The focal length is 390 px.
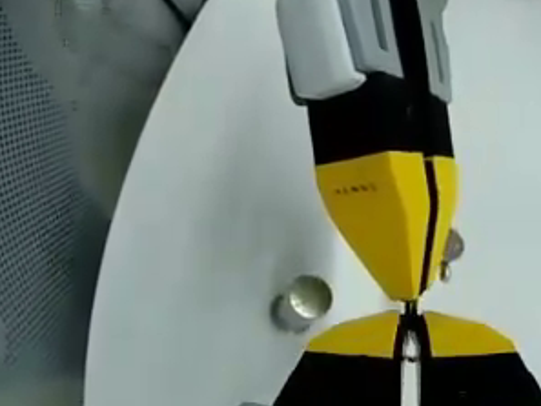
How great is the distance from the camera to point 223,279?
23.1 cm

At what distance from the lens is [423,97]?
0.122m

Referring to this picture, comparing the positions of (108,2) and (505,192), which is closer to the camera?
(108,2)

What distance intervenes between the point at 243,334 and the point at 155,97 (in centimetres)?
19.6

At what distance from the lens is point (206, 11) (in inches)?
12.54

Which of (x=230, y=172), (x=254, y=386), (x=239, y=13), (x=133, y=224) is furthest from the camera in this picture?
(x=239, y=13)

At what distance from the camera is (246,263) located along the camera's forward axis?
23.7cm

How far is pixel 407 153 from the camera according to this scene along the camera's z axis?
0.322ft

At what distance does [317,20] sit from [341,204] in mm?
49

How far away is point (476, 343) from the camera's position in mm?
82

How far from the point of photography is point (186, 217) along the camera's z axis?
24.4 centimetres

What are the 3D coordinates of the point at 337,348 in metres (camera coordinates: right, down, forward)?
(0.014, 0.036, 0.090)

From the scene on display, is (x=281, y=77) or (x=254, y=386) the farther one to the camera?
(x=281, y=77)

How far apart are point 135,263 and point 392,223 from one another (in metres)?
0.178

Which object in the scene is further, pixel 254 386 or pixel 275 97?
pixel 275 97

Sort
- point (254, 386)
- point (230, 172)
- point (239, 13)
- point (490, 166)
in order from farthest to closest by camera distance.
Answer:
point (239, 13), point (490, 166), point (230, 172), point (254, 386)

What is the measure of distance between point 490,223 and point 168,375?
25.4cm

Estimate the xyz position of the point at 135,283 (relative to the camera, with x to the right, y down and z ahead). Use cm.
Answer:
(-8.4, 4.9, 22.3)

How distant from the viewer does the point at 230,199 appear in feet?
0.827

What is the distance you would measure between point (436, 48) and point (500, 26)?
370 millimetres

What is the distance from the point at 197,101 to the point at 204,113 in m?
0.013

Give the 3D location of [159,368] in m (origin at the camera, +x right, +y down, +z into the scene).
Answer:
(-0.070, 0.095, 0.205)

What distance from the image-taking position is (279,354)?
217 mm
